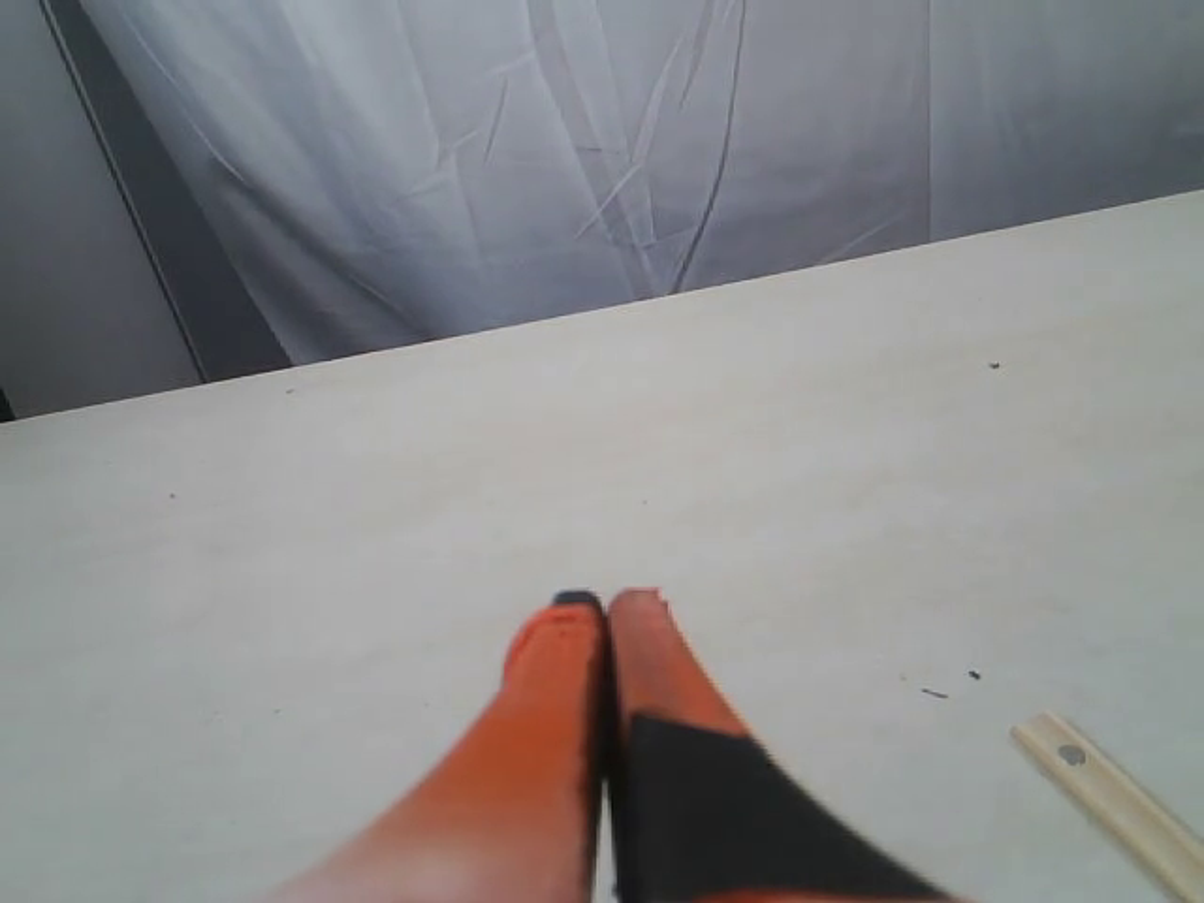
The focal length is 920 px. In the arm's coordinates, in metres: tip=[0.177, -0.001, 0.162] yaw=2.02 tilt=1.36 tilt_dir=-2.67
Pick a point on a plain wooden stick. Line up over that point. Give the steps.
Plain wooden stick: at (1159, 841)
Where the gripper would land: below the picture
Offset right in the picture ≈ 0.141 m
Offset up in the picture ≈ 0.081 m
Picture right, in the arm's axes = (cos(yaw), sin(yaw)) = (cos(2.02), sin(2.02)) = (-0.434, 0.901)
Picture up, in the arm's axes = (-sin(yaw), cos(yaw)) = (-0.901, -0.434)
Move = offset right · picture right + offset up · picture up = 0.141 · (-0.434, 0.901) + 0.081 · (-0.901, -0.434) = (-0.134, 0.092) m
Goal = tip + move = (0.177, -0.001) + (-0.134, 0.092) = (0.043, 0.091) m
Distance to move = √((-0.134)² + 0.092²) = 0.163 m
Already lined up (within 0.02 m)? 0.163 ≥ 0.02, so no
